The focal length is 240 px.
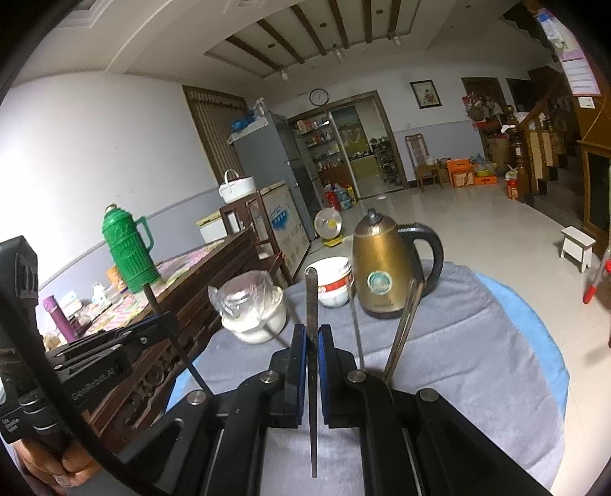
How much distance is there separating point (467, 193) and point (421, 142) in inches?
56.33

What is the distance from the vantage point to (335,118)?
4.033 m

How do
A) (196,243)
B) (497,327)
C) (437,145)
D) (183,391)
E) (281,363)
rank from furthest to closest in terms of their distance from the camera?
(437,145)
(196,243)
(183,391)
(497,327)
(281,363)

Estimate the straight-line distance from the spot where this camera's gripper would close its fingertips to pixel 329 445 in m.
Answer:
0.289

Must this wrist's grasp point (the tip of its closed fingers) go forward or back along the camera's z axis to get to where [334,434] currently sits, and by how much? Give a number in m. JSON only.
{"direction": "forward", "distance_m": 0.175}

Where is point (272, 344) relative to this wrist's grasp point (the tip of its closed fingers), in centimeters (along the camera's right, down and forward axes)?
(-9.5, 15.6, 44.4)

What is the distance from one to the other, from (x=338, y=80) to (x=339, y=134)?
116.0 cm

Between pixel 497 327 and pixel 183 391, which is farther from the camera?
pixel 183 391

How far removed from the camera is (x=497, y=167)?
294.3 centimetres

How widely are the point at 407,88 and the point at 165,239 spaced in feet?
14.951

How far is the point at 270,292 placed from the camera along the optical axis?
593 mm

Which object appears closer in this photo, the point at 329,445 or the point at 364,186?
the point at 329,445

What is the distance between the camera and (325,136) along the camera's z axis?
4149 millimetres

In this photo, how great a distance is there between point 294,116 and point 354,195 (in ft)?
6.482

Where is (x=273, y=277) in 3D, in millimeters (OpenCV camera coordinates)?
(-244, 56, 1573)

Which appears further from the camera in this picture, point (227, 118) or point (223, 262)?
point (227, 118)

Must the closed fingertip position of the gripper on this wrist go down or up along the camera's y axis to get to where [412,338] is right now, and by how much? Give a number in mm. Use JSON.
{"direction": "down", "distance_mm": 104}

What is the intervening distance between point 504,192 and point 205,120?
13.720 feet

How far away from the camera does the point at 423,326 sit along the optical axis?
441 millimetres

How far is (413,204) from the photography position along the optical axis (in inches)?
124.33

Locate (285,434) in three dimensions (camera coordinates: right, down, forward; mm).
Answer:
(-41, 285, 329)

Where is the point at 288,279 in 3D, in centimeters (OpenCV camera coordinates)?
(-16.3, 7.8, 180.2)

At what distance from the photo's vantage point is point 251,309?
540mm

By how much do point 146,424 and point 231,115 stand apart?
144.96 inches

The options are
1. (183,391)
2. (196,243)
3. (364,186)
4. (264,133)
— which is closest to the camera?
(183,391)

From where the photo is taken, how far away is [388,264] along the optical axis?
1.495 ft

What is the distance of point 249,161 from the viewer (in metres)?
2.760
